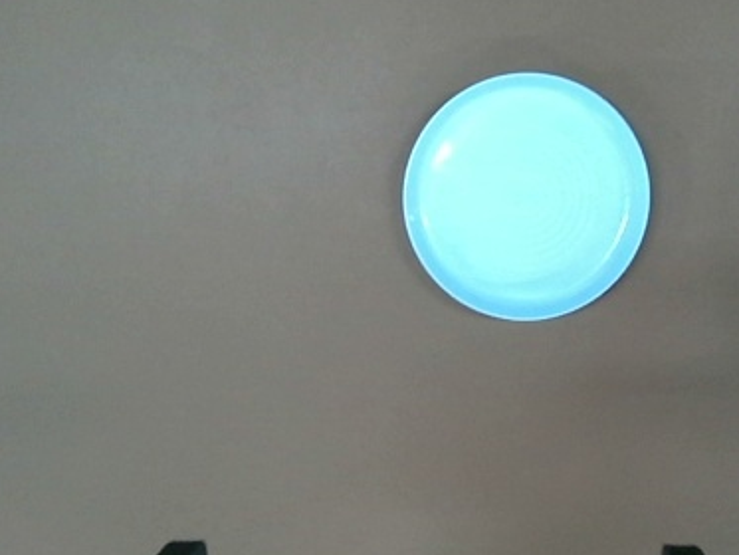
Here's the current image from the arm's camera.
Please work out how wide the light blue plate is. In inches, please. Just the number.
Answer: 7.3
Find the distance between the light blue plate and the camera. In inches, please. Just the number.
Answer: 23.2
